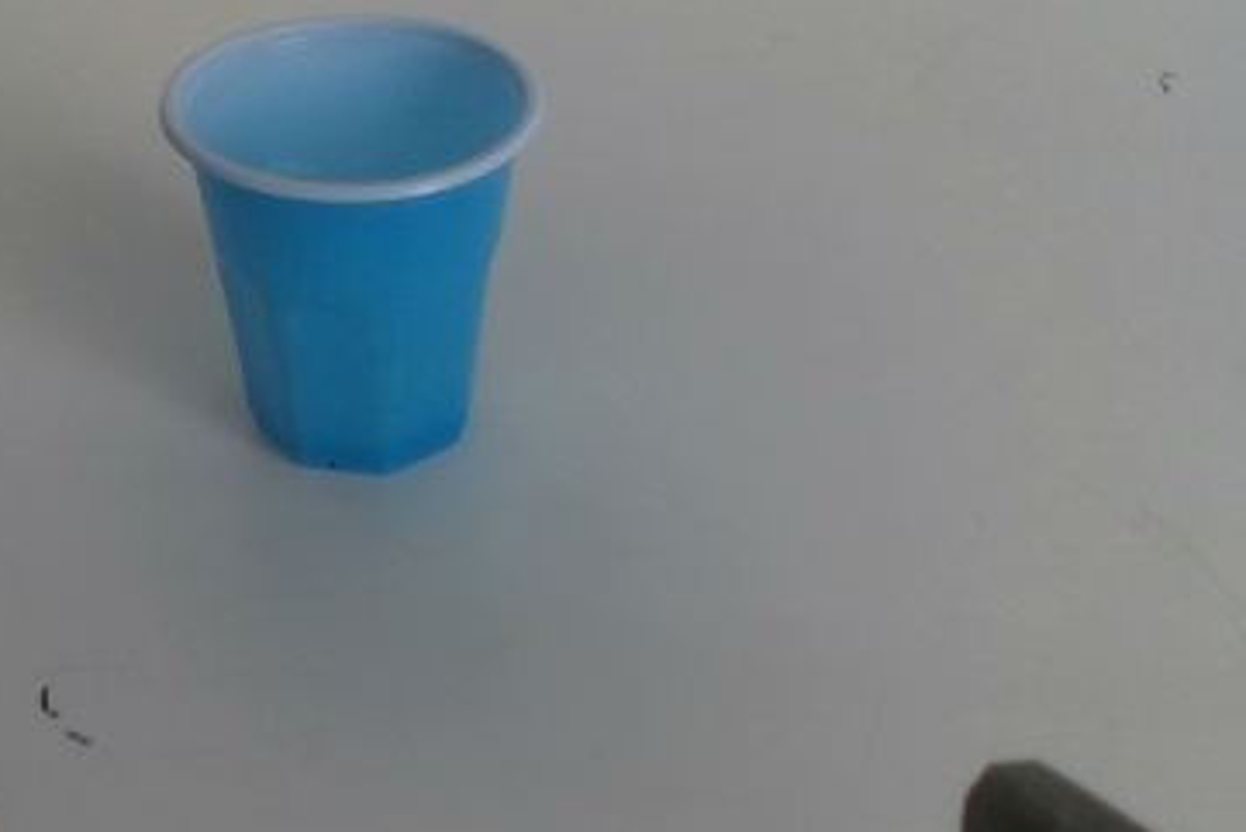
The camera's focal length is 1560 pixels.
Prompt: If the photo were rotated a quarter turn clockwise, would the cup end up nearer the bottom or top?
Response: Top.

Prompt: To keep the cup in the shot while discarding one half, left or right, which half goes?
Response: Right.

